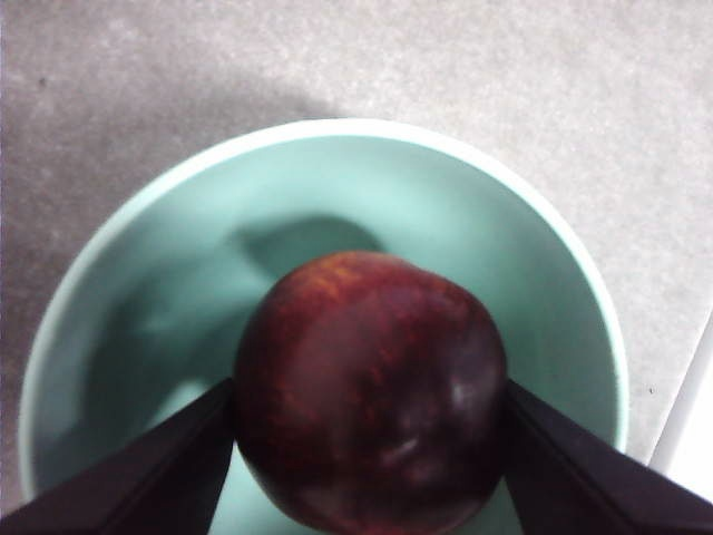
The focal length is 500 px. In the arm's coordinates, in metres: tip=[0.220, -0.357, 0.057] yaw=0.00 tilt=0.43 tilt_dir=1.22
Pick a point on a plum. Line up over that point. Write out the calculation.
Plum: at (370, 390)
Spot straight below the gripper: (368, 389)
Offset right in the picture ~ -0.005 m
Offset up in the picture ~ 0.007 m
Picture right, in the arm's axes = (cos(yaw), sin(yaw)) = (cos(0.00), sin(0.00)) = (1.000, 0.000)
Picture up, in the arm's axes = (-sin(yaw), cos(yaw)) = (0.000, 1.000)
Move = offset right * picture right + offset up * picture up = -0.005 * (1.000, 0.000) + 0.007 * (0.000, 1.000) = (-0.005, 0.007) m
Target = tip + move = (0.220, -0.357) + (-0.005, 0.007) = (0.215, -0.350) m
Distance to move = sqrt((-0.005)**2 + 0.007**2) = 0.009 m
Lined up to begin with (within 0.02 m)? 0.009 < 0.02, so yes
